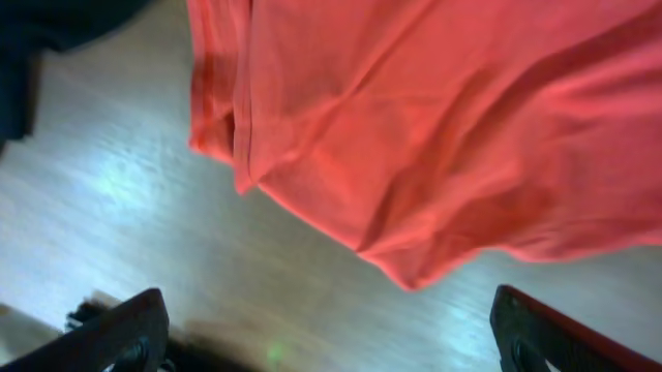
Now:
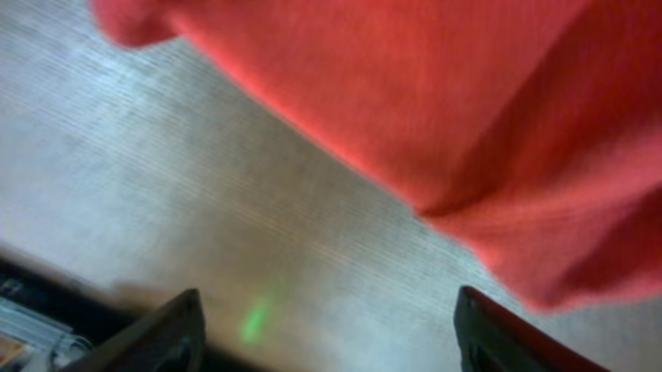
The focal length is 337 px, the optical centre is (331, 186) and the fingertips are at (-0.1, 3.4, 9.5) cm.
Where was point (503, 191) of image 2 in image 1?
[381, 236]
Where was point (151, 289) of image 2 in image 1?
[212, 323]
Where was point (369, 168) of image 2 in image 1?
[333, 233]
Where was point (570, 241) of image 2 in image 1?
[413, 257]
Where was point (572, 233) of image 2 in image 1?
[412, 253]
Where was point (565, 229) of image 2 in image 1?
[408, 251]
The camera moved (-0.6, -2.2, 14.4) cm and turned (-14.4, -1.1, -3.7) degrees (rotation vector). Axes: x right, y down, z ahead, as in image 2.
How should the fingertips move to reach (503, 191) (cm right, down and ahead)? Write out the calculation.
Match in image 1: (381, 236)
Lens distortion: small
With the camera's turn undone = (381, 236) rotated by (14.4, 1.1, 3.7) degrees = (387, 154)
Shift in x = 387 - 503 = -116 px
Pixels from centre = 387 - 331 = 56 px
Depth = (focal length * move right - pixels from centre * move ahead) / shift = (337 * (-0.6) - 56 * 14.4) / (-116) = (-202.2 - 806.4) / (-116) = -1008.6 / (-116) = 8.7 cm
Right of the camera = (x - centre x) * depth / focal length = (503 - 331) * 8.7 / 337 = 4.4 cm
Down from the camera = (y - centre y) * depth / focal length = (191 - 186) * 8.7 / 337 = 0.1 cm
From the fingertips = (right, down, depth) - fingertips = (4.4, 0.1, 8.7) - (-0.1, 3.4, 9.5) = (4.5, -3.3, -0.8) cm
Between the fingers? no
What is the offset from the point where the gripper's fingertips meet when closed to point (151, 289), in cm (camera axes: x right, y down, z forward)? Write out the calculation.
Match in image 1: (212, 323)
Lens distortion: small
With the camera's turn undone = (212, 323) rotated by (14.4, 1.1, 3.7) degrees = (221, 224)
Shift in x = 221 - 151 = 70 px
Pixels from centre = 221 - 331 = -110 px
Depth = (focal length * move right - pixels from centre * move ahead) / shift = (337 * (-0.6) - (-110) * 14.4) / 70 = (-202.2 - (-1584)) / 70 = 1381.8 / 70 = 19.7 cm
Right of the camera ≈ -10.7 cm
Down from the camera ≈ 6.1 cm
From the fingertips = (right, down, depth) - fingertips = (-10.7, 6.1, 19.7) - (-0.1, 3.4, 9.5) = (-10.6, 2.7, 10.2) cm
Between the fingers? no
